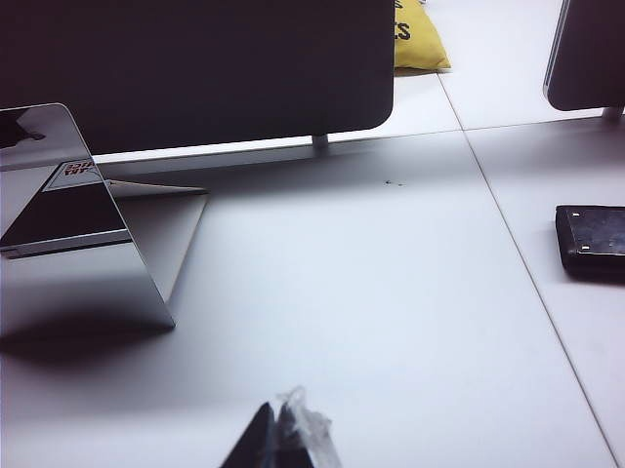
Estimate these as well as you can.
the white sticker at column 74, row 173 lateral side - left
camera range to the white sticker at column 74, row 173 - 32.2 centimeters
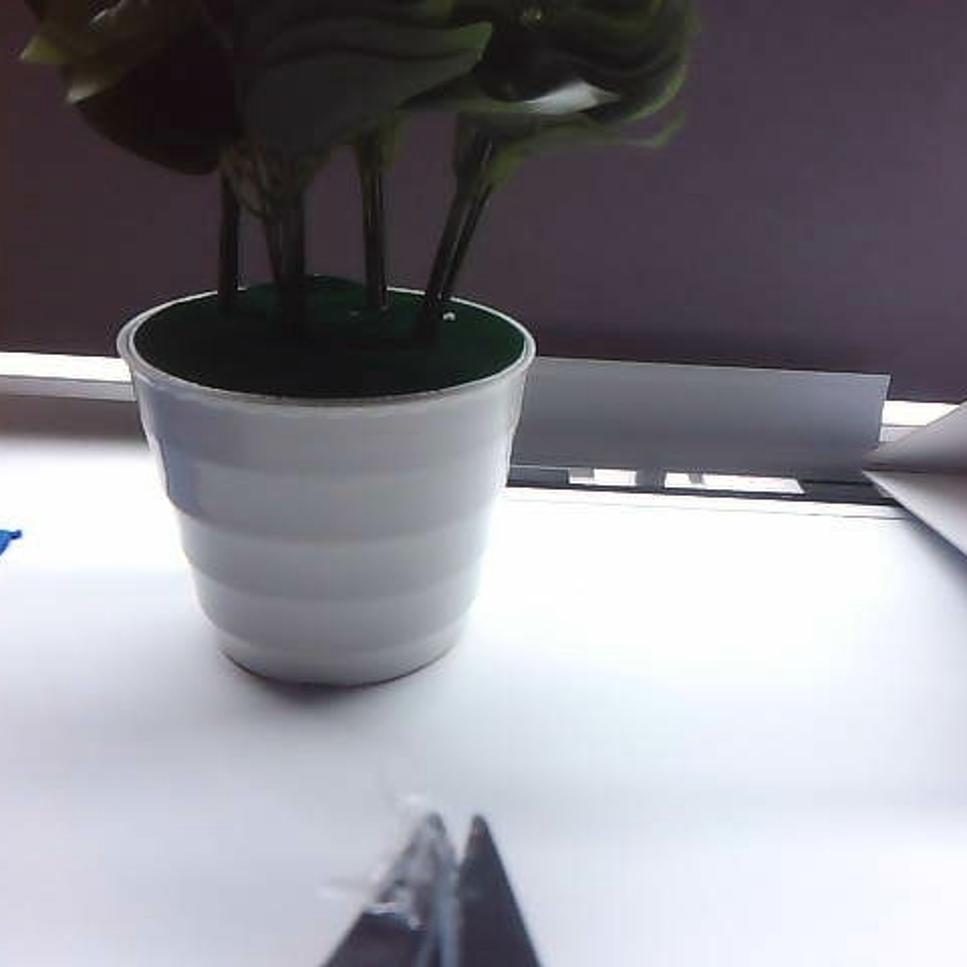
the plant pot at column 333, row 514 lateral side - left
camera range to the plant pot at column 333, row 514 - 32.6 centimeters
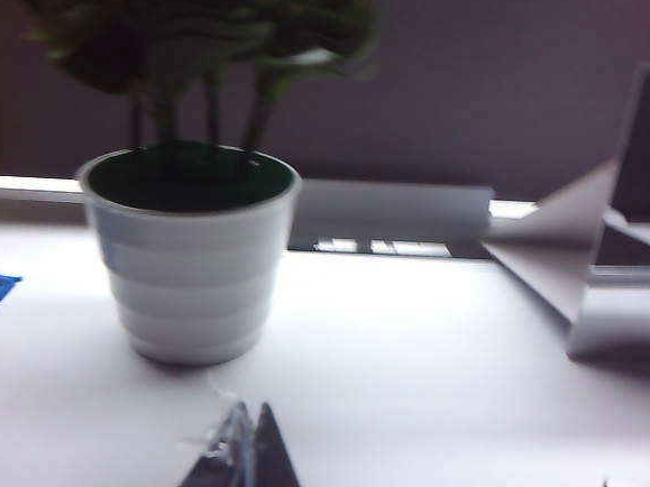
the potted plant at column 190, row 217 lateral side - left
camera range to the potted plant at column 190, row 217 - 31.4 centimeters
